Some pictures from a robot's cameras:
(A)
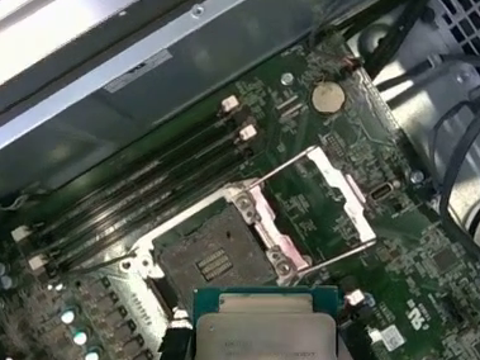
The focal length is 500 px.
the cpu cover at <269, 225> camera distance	30 cm
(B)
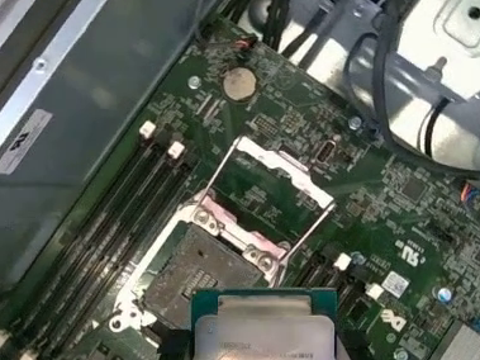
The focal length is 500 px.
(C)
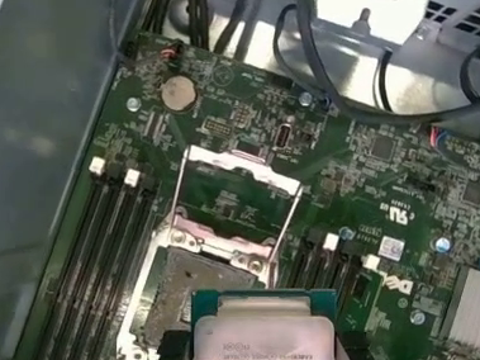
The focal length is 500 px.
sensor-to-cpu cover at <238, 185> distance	29 cm
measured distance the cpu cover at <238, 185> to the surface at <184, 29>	10 cm
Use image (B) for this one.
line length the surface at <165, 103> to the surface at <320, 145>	10 cm
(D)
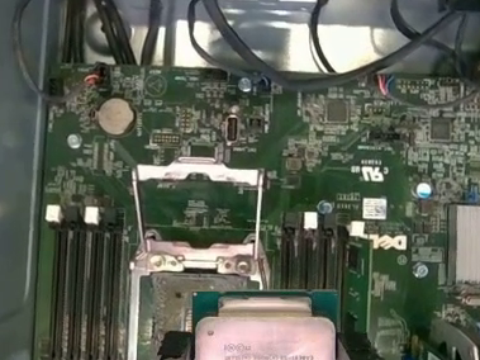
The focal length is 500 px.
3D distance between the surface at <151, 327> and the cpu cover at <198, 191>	8 cm
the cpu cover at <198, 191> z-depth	28 cm
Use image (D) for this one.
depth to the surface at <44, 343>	28 cm
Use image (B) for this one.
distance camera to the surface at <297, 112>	31 cm
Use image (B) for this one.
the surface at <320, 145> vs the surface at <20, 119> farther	The surface at <320, 145>
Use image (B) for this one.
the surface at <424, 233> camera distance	30 cm
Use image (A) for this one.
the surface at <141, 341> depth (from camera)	31 cm
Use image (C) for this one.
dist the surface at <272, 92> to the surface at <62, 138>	12 cm
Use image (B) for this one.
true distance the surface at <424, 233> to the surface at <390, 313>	5 cm
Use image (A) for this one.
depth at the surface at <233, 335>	15 cm
